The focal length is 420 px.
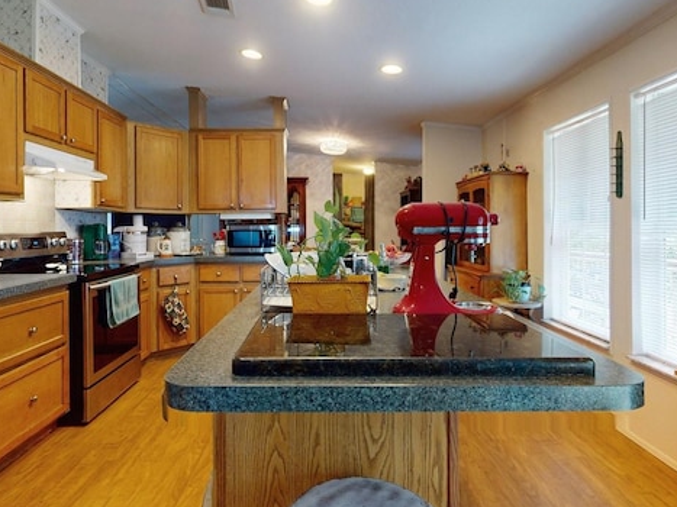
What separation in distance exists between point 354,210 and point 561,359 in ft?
26.7

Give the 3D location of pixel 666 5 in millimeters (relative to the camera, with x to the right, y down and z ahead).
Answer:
(1599, -1236, 2196)

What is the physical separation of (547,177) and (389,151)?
3.33m

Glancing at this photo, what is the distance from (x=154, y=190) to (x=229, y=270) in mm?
1011

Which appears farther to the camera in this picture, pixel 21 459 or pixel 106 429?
pixel 106 429

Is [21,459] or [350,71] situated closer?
[21,459]

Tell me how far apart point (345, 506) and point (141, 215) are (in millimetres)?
3712

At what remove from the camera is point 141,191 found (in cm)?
353

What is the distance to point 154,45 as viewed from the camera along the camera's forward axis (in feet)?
9.17

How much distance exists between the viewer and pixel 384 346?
0.82 meters

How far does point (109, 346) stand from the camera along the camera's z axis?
2564mm

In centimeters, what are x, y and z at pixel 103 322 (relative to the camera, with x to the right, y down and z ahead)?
(-146, 43, 246)

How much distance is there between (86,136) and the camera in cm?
277

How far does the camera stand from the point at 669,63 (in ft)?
7.41

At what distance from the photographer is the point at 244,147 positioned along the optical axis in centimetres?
400

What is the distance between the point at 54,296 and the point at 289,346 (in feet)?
6.35

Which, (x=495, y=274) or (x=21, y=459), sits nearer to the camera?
(x=21, y=459)

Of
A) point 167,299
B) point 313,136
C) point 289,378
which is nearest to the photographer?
point 289,378

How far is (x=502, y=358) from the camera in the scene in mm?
764

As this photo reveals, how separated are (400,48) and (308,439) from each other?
8.51ft

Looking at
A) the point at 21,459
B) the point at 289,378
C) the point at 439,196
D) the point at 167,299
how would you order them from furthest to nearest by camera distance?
the point at 439,196 → the point at 167,299 → the point at 21,459 → the point at 289,378

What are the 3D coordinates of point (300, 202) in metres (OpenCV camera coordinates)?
(-0.67, -0.89, 6.99)

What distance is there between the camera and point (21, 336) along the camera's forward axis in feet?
6.06
